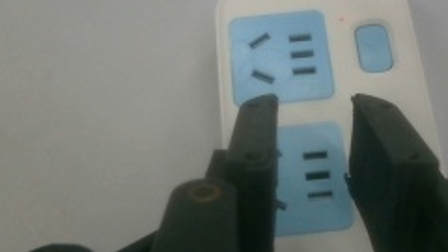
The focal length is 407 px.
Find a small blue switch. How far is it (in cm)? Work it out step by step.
Position in the image: (372, 47)
Opposite edges: (357, 51), (388, 45)
Size in pixels = sqrt((388 - 357)^2 + (51 - 45)^2) = 32 px
Physical size: about 1.1 cm
Distance from the camera = focal length * physical size / size in pixels = 407 * 1.1 / 32 = 14.0 cm
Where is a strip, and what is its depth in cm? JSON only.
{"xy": [314, 45], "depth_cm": 14.3}
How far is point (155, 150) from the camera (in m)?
0.164
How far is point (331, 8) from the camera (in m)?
0.148
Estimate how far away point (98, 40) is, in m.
0.180
